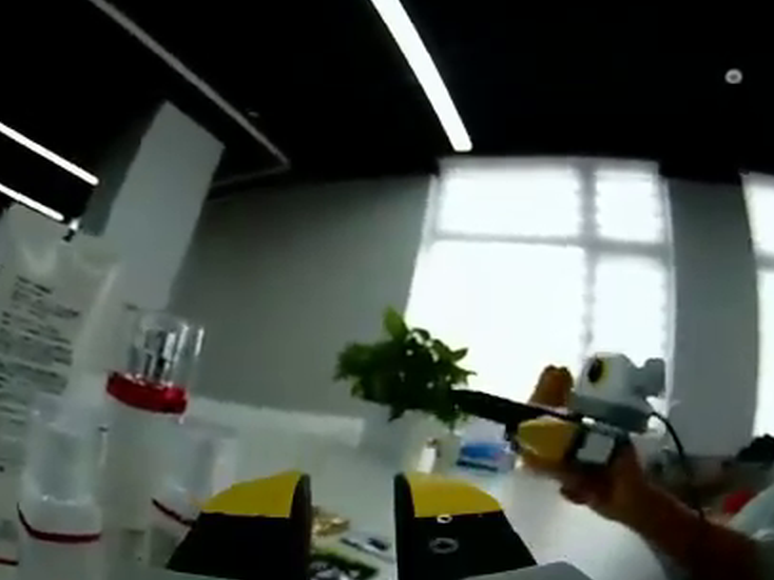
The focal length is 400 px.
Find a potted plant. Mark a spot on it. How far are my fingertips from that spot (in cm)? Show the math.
Where the fingertips would meet: at (335, 444), depth ≈ 12.4 cm
Potted plant: at (406, 371), depth ≈ 98.0 cm
Ahead = object depth − fingertip depth = 98.0 − 12.4 = 85.6 cm
Right of the fingertips ≈ 15.7 cm
Down from the fingertips ≈ 15.4 cm
Straight-line distance = √(ahead² + right² + down²) = √(85.6² + 15.7² + 15.4²) = 88.4 cm
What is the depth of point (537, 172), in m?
2.566
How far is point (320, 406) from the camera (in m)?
2.695
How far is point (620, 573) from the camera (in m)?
0.260
